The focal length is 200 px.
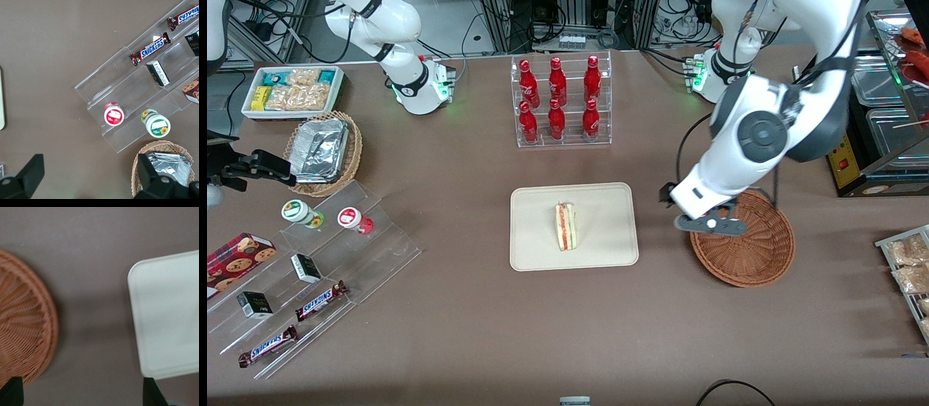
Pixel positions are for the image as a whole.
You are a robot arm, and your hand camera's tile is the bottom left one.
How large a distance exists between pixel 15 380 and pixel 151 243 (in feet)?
1.167

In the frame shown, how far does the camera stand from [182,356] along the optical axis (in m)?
0.456

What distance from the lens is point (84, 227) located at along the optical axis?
0.395 m

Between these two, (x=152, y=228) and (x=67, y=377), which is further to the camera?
(x=67, y=377)

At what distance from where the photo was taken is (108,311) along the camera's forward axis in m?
0.432

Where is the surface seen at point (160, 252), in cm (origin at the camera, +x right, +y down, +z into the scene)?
(12.0, -10.6, 40.7)

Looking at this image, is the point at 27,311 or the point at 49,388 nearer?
the point at 27,311

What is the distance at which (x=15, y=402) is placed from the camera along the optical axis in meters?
0.133

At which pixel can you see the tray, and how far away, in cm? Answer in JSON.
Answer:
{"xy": [167, 338], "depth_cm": 44.6}

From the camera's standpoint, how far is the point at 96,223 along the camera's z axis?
394 mm

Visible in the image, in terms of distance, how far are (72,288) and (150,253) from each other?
17.2 centimetres

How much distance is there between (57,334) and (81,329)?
0.229 ft

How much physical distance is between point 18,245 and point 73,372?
295 mm

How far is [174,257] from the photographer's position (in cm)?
40.8

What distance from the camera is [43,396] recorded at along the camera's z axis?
474mm

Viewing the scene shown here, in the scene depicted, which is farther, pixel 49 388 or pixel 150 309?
pixel 49 388

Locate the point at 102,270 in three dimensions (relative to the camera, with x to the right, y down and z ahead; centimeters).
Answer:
(0.7, -7.1, 41.3)

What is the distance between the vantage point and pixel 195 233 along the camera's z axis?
401mm
